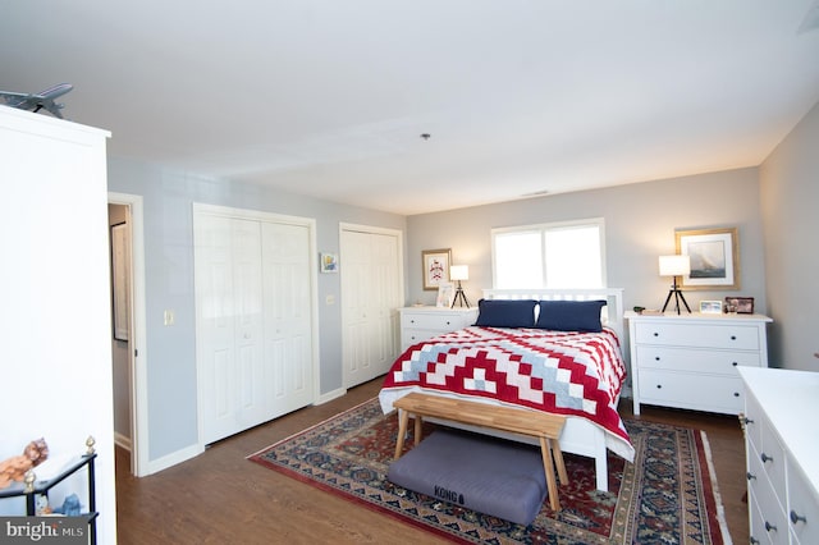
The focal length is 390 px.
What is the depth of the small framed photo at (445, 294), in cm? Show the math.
Edges: (448, 281), (443, 307)
Actual span ≈ 35.8 cm
Span in the image = √((448 − 443)² + (307 − 281)²) = 26 px
Depth = focal length × actual span ÷ span in the image = 390 × 35.8 ÷ 26 = 537.0 cm
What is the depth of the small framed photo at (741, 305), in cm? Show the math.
Edges: (725, 305), (754, 305)
Actual span ≈ 26.3 cm
Span in the image = 754 − 725 = 29 px
Depth = focal length × actual span ÷ span in the image = 390 × 26.3 ÷ 29 = 353.7 cm
